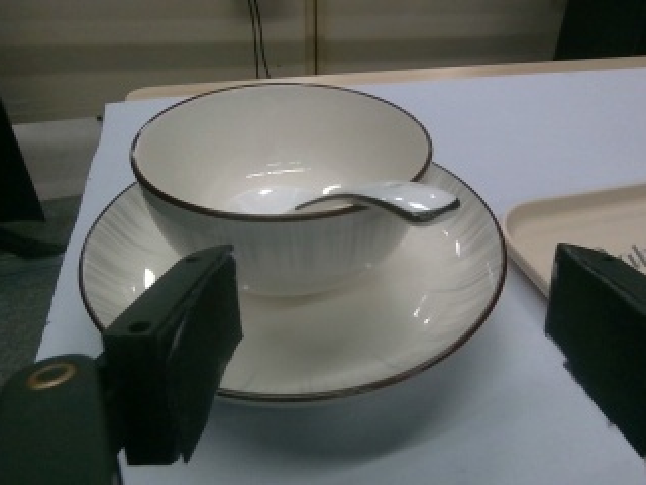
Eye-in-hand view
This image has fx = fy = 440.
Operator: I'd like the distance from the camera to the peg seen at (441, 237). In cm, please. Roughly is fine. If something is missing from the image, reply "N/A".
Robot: N/A
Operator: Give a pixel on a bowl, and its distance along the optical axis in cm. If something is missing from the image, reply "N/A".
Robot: (277, 172), 22 cm
